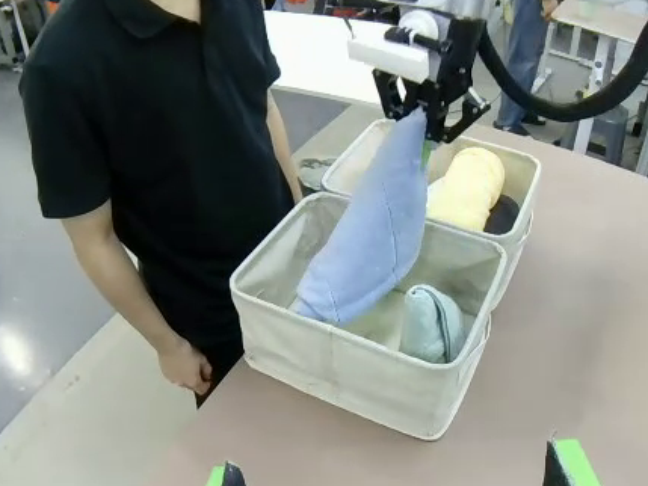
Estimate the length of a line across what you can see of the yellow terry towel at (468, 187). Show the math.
True size: about 8.8 cm
Opposite edges: (441, 178), (499, 197)
Apparent size = sqrt((499 - 441)^2 + (197 - 178)^2) = 61 px
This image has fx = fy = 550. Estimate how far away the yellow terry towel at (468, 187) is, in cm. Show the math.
Depth = focal length * true size / apparent size = 550 * 8.8 / 61 = 79.3 cm
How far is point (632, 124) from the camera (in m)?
2.776
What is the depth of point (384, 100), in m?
0.557
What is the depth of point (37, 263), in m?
2.196
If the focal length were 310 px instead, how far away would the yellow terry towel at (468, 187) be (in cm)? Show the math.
Depth = focal length * true size / apparent size = 310 * 8.8 / 61 = 44.7 cm
